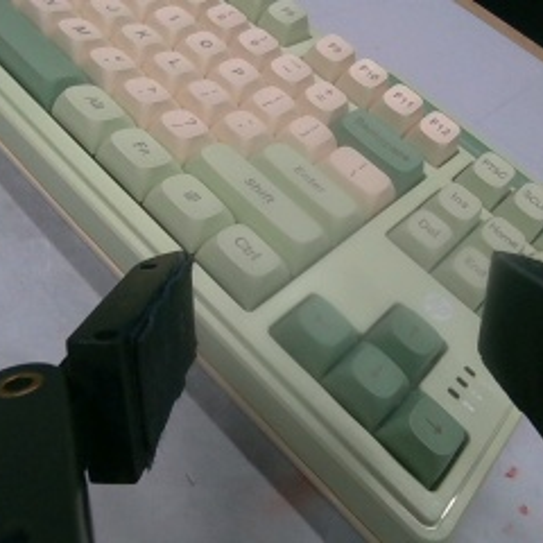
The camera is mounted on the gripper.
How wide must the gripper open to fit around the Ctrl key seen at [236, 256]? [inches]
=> 0.8 in
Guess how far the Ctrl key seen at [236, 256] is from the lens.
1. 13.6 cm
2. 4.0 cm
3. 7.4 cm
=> 1
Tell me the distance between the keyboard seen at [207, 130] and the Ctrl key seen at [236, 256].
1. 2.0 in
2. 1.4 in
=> 1
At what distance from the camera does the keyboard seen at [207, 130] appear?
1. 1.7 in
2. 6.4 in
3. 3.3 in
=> 2
